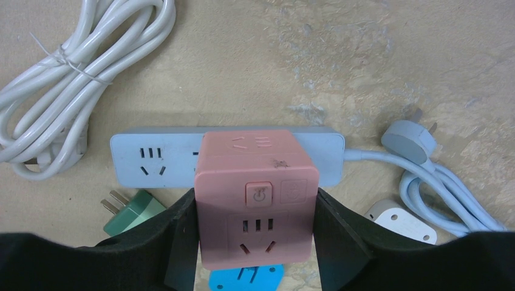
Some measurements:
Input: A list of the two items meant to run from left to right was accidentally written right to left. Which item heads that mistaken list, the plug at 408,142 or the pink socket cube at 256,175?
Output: The plug.
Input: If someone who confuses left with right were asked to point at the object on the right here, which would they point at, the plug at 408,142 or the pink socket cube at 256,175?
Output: The pink socket cube.
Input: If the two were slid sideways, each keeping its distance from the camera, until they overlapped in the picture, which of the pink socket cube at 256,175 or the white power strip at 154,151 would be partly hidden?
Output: The white power strip.
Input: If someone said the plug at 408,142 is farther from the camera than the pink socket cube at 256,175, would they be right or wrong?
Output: Right.
